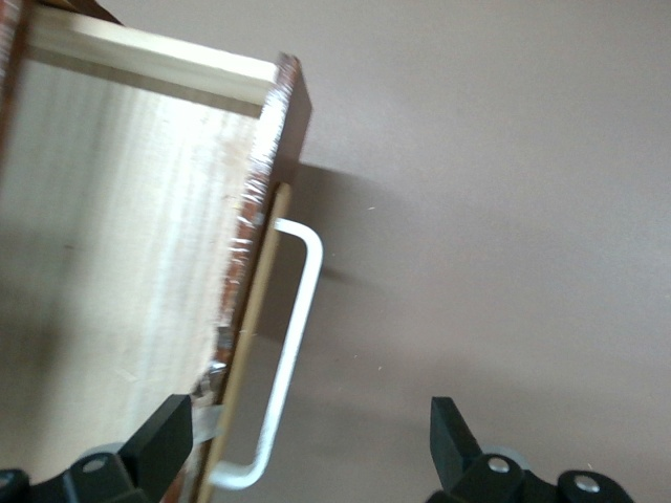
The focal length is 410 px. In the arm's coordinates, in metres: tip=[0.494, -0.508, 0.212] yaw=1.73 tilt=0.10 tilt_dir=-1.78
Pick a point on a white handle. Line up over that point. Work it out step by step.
White handle: pixel (229, 476)
Going straight down, the gripper lands at: (350, 308)
Gap right in the picture ≈ -0.065 m
Gap up in the picture ≈ -0.074 m
Picture right, in the arm's axes = (cos(yaw), sin(yaw)) = (cos(1.73), sin(1.73)) = (-0.159, 0.987)
Picture up, in the arm's axes = (-sin(yaw), cos(yaw)) = (-0.987, -0.159)
Move = gap right · picture right + gap up · picture up = -0.065 · (-0.159, 0.987) + (-0.074) · (-0.987, -0.159) = (0.083, -0.052) m
Goal = tip + move = (0.494, -0.508) + (0.083, -0.052) = (0.577, -0.560) m
Length of the move = √(0.083² + (-0.052)²) = 0.098 m
Lined up already (within 0.02 m)? 0.098 ≥ 0.02, so no
